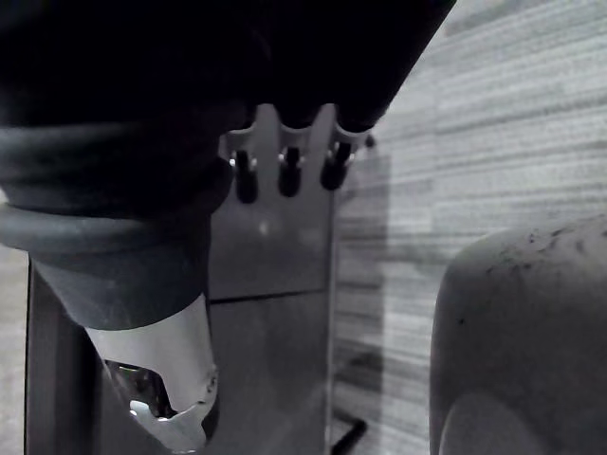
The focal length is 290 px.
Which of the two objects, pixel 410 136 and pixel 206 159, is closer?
pixel 206 159

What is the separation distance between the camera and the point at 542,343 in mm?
131

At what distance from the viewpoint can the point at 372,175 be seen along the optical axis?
2.267 ft

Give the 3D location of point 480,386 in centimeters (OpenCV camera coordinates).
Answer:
(9.3, 7.7, 14.4)

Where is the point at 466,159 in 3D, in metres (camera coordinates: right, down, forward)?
(0.331, -0.150, 0.564)

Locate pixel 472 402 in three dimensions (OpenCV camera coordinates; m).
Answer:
(0.089, 0.085, 0.145)

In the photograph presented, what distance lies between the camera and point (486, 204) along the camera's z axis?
53.8 cm

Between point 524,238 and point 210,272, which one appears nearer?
point 524,238

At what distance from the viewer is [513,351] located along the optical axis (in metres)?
0.139

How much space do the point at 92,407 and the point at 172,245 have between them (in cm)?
22.5

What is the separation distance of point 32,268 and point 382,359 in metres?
0.646

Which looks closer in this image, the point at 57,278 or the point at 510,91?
the point at 57,278

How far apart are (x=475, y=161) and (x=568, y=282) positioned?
1.638ft

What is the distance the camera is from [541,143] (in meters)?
0.494

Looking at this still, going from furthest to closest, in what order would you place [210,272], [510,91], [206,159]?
[510,91] > [210,272] > [206,159]

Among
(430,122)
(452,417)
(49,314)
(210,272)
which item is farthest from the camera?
(430,122)

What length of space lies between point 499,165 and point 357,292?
39.0cm

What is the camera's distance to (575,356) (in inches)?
4.78

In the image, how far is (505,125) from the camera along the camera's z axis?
0.527 metres

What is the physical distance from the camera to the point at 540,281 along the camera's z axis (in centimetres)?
13.6

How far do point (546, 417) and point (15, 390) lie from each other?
0.956ft

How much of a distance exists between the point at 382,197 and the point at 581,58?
401mm

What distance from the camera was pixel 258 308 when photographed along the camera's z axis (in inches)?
13.72
